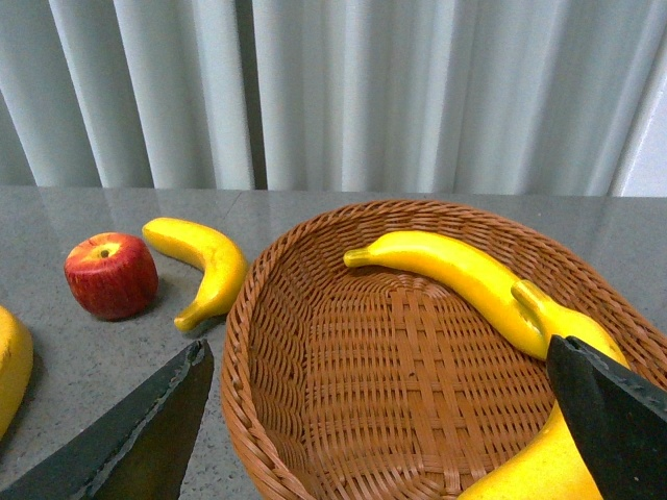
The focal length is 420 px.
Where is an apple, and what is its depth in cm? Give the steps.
Position in the image: (109, 268)
Edge pixels: (97, 235), (128, 316)
Span in pixels = √((128 − 97)² + (316 − 235)²) = 87 px
Actual span ≈ 7.5 cm
Distance from the camera = focal length × actual span ÷ span in pixels = 420 × 7.5 ÷ 87 = 36.2 cm
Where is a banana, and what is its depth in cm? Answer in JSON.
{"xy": [195, 244], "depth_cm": 40.2}
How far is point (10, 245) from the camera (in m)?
0.473
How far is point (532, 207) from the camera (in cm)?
57.9
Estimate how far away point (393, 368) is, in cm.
29.5
